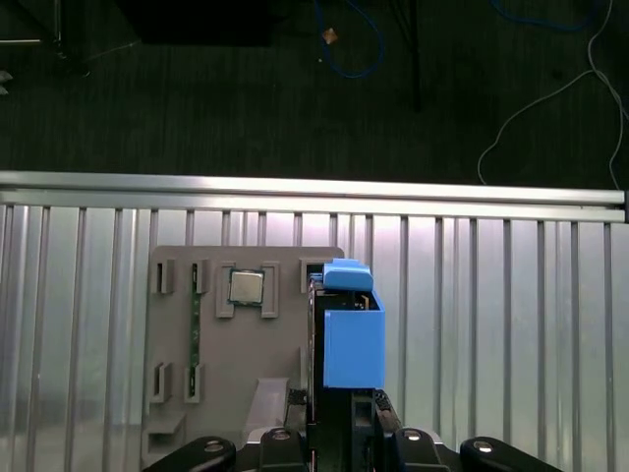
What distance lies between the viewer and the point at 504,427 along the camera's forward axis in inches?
16.78

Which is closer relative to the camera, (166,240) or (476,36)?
(166,240)

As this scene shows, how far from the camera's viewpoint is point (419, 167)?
126.0cm

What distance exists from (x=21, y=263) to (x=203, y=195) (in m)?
0.209

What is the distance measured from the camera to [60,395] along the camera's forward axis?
0.411 metres

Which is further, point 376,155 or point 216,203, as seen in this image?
point 376,155

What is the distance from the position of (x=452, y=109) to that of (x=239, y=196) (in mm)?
1074

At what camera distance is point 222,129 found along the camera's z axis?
1.240 m

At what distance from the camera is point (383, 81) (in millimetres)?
1269

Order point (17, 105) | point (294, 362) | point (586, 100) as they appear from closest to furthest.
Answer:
point (294, 362) < point (17, 105) < point (586, 100)

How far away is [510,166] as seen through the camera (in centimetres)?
127.7

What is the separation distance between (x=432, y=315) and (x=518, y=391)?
0.421 feet

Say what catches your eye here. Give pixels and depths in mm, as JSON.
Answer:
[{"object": "chip", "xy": [247, 287], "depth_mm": 405}, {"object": "disk", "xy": [353, 344], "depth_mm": 119}]

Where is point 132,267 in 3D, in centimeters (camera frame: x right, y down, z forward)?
(-19.8, 3.0, 42.0)

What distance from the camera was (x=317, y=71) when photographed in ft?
4.138

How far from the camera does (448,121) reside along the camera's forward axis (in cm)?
127.4

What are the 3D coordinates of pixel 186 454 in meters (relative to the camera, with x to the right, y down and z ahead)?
(-0.032, 0.054, 0.097)

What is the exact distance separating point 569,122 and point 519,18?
15.50 inches
